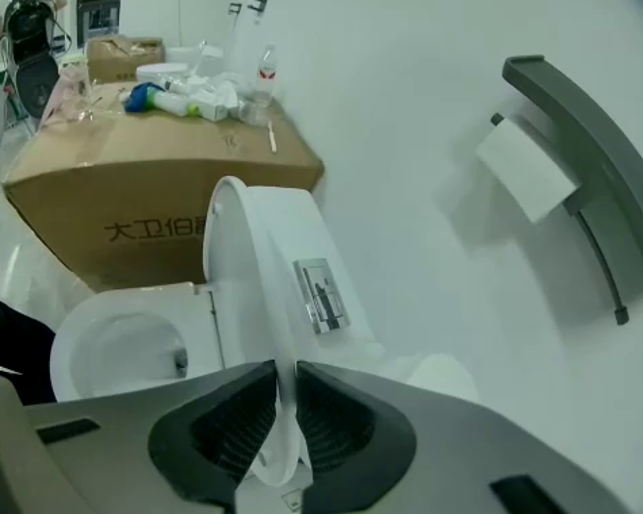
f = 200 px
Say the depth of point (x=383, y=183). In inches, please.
Approx. 15.8 in
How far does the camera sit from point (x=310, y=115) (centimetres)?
Approx. 57.1 cm
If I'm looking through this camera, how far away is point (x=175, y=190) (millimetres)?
Approx. 399 mm
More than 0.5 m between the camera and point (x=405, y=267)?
No
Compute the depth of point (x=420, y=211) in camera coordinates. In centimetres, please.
Approx. 34.5 cm
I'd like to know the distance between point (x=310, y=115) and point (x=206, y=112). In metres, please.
Approx. 0.312 m
